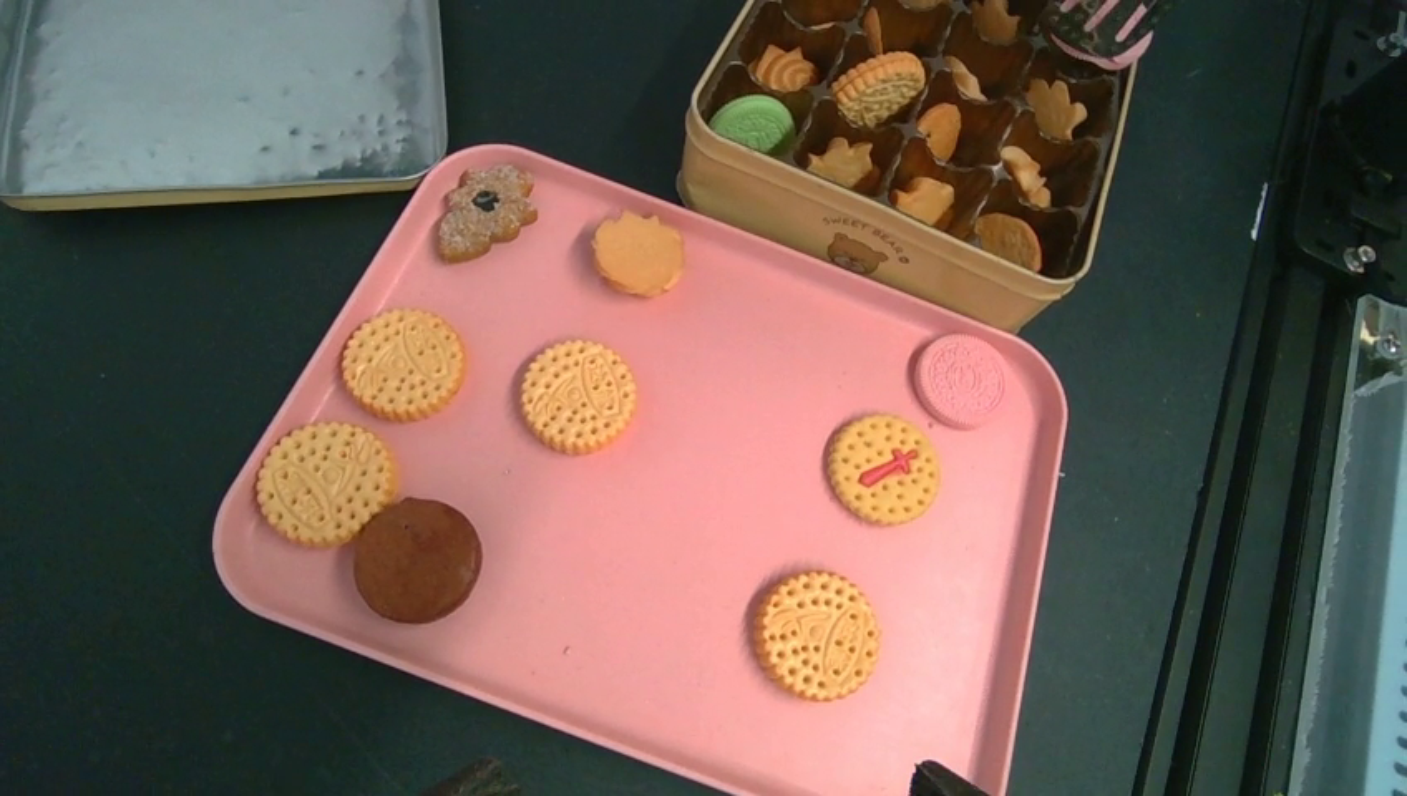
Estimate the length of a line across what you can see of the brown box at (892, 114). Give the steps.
Physical size ≈ 18.1 cm
Edge pixels: (719, 48), (1103, 196)
Size in pixels = sqrt((1103 - 719)^2 + (196 - 48)^2) = 412 px
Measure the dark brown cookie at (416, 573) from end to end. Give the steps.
Physical size ≈ 4.3 cm
Edge pixels: (411, 623), (424, 499)
Size in pixels = sqrt((424 - 411)^2 + (623 - 499)^2) = 125 px
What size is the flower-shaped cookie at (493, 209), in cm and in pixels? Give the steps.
Physical size ≈ 3.9 cm
Edge pixels: (440, 221), (529, 202)
Size in pixels = sqrt((529 - 440)^2 + (221 - 202)^2) = 91 px
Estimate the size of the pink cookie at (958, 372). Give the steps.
Physical size ≈ 4.3 cm
Edge pixels: (958, 335), (958, 427)
Size in pixels = 427 - 335 = 92 px
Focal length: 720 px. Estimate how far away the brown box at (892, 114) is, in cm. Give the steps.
Depth = focal length * physical size / size in pixels = 720 * 18.1 / 412 = 31.6 cm
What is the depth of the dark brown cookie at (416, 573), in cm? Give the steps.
Depth = focal length * physical size / size in pixels = 720 * 4.3 / 125 = 24.8 cm
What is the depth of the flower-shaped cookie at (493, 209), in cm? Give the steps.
Depth = focal length * physical size / size in pixels = 720 * 3.9 / 91 = 30.9 cm
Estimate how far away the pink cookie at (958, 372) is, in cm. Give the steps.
Depth = focal length * physical size / size in pixels = 720 * 4.3 / 92 = 33.7 cm
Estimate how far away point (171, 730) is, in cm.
24.4
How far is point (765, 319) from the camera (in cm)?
32.6
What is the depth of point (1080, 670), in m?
0.294
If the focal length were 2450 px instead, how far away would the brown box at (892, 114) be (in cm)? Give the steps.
Depth = focal length * physical size / size in pixels = 2450 * 18.1 / 412 = 107.6 cm
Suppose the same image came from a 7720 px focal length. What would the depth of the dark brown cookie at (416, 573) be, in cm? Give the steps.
Depth = focal length * physical size / size in pixels = 7720 * 4.3 / 125 = 265.6 cm
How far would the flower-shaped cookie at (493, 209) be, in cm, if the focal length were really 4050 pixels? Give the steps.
Depth = focal length * physical size / size in pixels = 4050 * 3.9 / 91 = 173.6 cm
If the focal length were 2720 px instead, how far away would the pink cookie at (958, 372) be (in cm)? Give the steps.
Depth = focal length * physical size / size in pixels = 2720 * 4.3 / 92 = 127.1 cm
